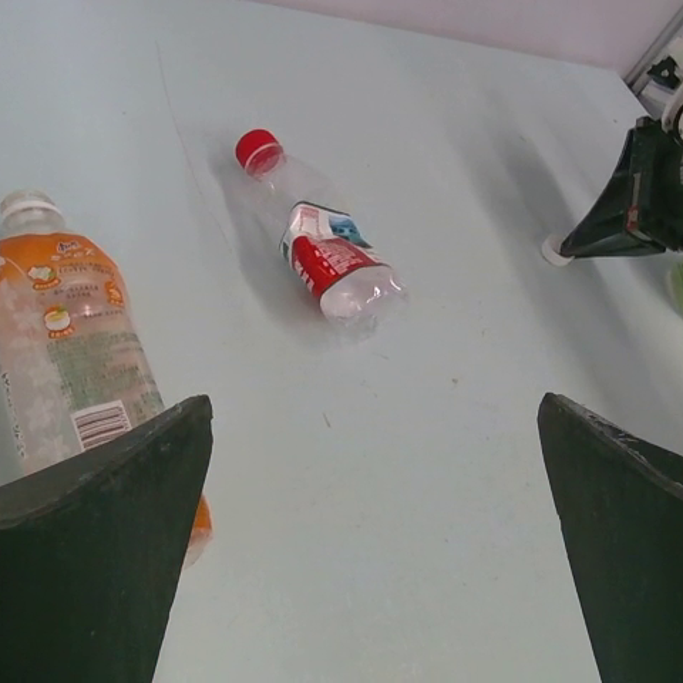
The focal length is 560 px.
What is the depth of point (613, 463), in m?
0.104
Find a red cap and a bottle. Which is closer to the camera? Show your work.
Red cap: at (258, 148), depth ≈ 40.3 cm
Bottle: at (78, 383), depth ≈ 25.1 cm
Comparison: 25.1 < 40.3
Closer to the camera: bottle
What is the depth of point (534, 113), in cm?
66.6
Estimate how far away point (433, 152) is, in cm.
54.3
